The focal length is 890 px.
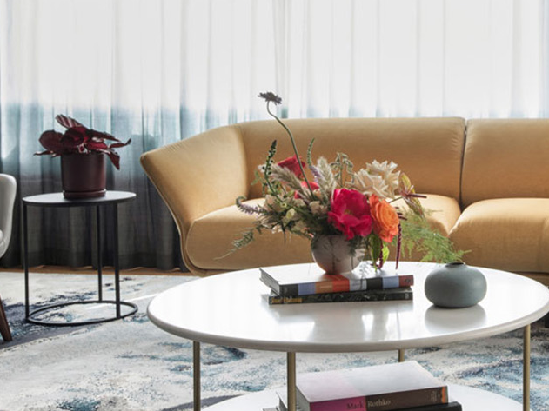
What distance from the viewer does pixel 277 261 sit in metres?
3.32

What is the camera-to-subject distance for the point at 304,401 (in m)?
1.88

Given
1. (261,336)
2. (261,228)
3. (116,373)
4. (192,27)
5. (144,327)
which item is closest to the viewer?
(261,336)

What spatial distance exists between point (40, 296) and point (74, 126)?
33.9 inches

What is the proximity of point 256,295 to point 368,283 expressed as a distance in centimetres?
26

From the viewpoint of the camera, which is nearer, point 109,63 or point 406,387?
point 406,387

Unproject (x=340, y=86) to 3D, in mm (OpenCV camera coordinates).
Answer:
(332, -598, 4470)

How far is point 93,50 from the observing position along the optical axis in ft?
15.4

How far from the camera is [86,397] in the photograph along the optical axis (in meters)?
2.67

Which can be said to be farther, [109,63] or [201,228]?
[109,63]

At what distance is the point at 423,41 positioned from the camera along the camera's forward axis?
14.3 feet

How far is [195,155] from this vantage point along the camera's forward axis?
3.64m

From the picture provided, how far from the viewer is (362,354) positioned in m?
3.14

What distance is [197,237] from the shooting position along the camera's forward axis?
3390 millimetres

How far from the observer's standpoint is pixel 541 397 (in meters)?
2.41

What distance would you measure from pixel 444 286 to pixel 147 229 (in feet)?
9.77

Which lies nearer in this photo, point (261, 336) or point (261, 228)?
point (261, 336)

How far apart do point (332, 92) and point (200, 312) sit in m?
2.66

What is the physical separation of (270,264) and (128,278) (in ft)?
4.36

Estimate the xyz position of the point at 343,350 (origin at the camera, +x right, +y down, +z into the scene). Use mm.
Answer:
(125, 253, 1608)

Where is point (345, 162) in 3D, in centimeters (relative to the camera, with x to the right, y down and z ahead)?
(17, -10, 212)

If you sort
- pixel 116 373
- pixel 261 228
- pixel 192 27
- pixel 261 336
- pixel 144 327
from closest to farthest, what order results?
pixel 261 336
pixel 261 228
pixel 116 373
pixel 144 327
pixel 192 27

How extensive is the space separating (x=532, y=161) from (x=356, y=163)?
77 centimetres
